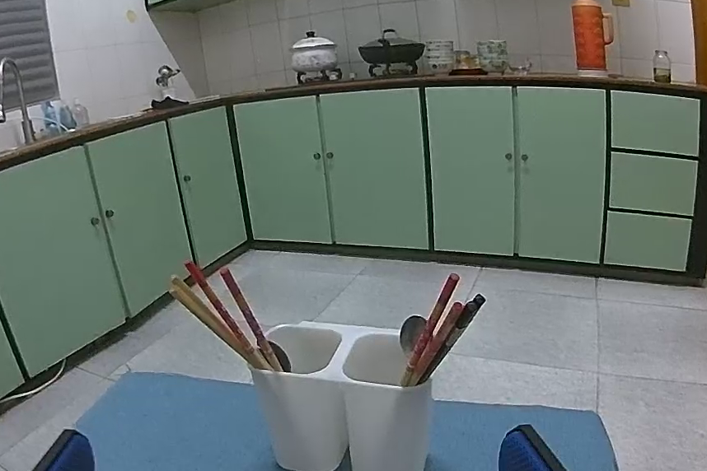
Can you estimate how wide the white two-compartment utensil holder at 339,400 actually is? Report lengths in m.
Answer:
0.141
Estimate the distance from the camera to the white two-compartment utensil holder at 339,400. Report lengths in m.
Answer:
0.390
